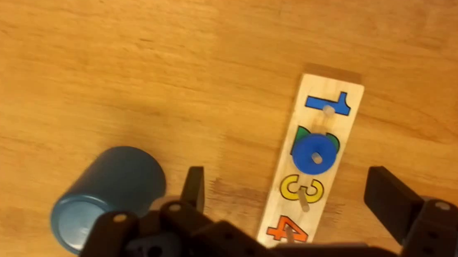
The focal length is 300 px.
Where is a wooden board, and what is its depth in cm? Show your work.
Position in the image: (325, 82)
Edge pixels: (279, 155), (336, 172)
Size in the image = √((336 − 279)² + (172 − 155)²) = 59 px
Actual size ≈ 5.7 cm
Distance from the camera = focal length × actual size / size in the image = 300 × 5.7 / 59 = 29.0 cm
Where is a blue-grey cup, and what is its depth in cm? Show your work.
Position in the image: (120, 179)
Edge pixels: (60, 244), (151, 156)
Size in the image = √((151 − 60)² + (244 − 156)²) = 127 px
Actual size ≈ 10.8 cm
Distance from the camera = focal length × actual size / size in the image = 300 × 10.8 / 127 = 25.5 cm
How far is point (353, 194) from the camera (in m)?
0.30
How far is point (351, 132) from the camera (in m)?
0.28
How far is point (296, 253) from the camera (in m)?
0.09
